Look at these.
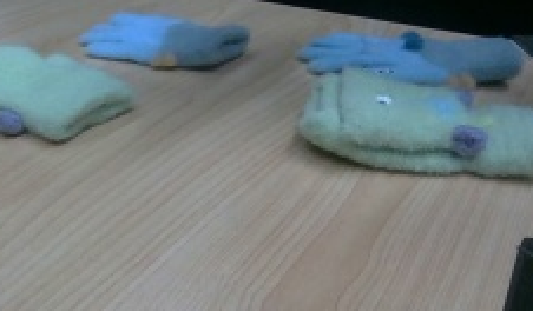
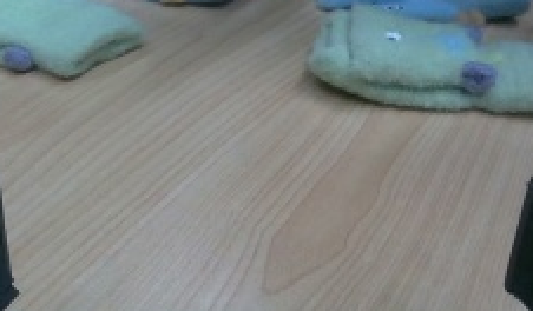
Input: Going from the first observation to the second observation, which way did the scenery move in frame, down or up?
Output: up
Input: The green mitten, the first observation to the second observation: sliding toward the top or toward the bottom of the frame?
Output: toward the top
